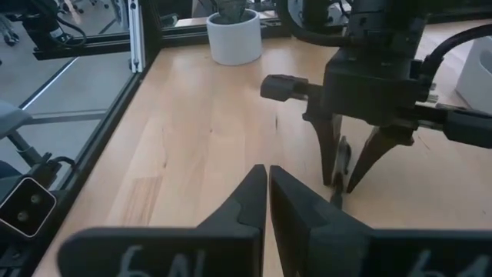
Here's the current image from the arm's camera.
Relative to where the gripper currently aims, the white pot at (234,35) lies 0.031 meters left and 0.073 meters up.
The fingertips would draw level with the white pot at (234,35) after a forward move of 0.382 meters.
